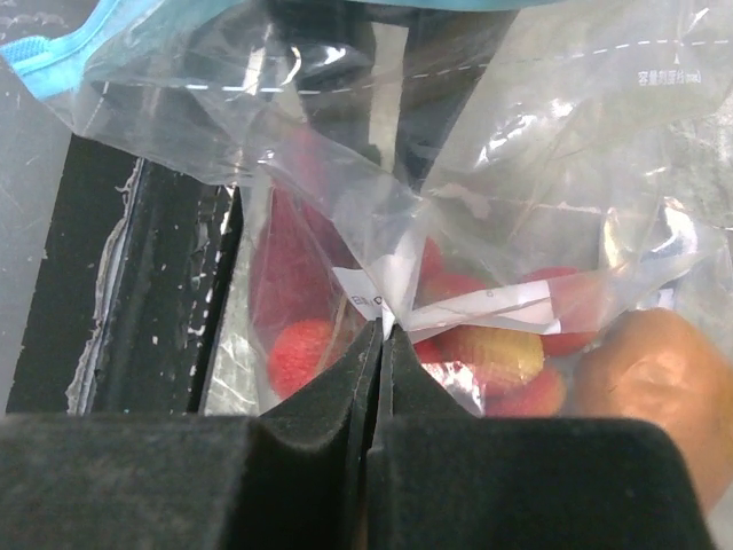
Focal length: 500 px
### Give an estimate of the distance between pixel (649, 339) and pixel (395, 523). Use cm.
17.1 centimetres

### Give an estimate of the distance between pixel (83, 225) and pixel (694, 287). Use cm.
33.6 centimetres

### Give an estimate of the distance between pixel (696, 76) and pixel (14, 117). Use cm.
40.2 centimetres

